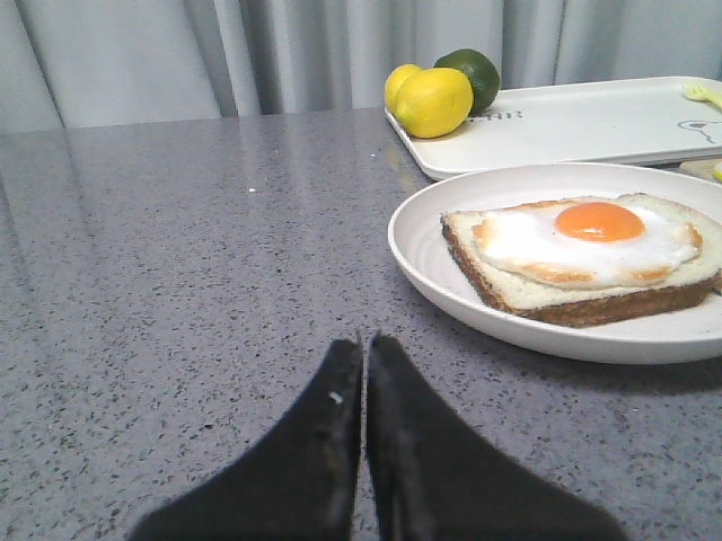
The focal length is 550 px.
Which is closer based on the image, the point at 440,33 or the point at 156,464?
the point at 156,464

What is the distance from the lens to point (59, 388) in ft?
0.77

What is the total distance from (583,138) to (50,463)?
47.5 centimetres

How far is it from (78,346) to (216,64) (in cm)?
50.2

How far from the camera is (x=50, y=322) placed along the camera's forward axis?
28.3 cm

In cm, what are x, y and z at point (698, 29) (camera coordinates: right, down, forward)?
(42.5, -27.3, 70.3)

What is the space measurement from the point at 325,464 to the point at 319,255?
260mm

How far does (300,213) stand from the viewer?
1.283ft

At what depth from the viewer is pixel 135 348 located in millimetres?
256

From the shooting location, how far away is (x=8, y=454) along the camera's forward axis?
0.20 meters

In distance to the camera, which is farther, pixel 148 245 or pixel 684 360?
pixel 148 245

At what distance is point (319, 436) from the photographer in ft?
0.26

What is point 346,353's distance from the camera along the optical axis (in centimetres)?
11.2

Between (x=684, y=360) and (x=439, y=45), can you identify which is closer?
(x=684, y=360)

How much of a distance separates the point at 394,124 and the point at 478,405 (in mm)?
385

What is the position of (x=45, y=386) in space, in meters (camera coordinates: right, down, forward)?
(-0.135, 0.060, 0.237)

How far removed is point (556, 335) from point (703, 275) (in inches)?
3.72

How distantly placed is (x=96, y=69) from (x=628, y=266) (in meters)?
0.62

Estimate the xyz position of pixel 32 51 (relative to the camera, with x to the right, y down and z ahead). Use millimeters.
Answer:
(-375, -221, 634)

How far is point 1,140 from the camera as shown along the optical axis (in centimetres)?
65.0

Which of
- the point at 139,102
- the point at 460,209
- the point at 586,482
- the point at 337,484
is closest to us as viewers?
the point at 337,484

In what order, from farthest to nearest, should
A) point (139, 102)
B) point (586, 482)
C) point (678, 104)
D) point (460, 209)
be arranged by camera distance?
point (139, 102)
point (678, 104)
point (460, 209)
point (586, 482)

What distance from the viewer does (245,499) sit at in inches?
2.46
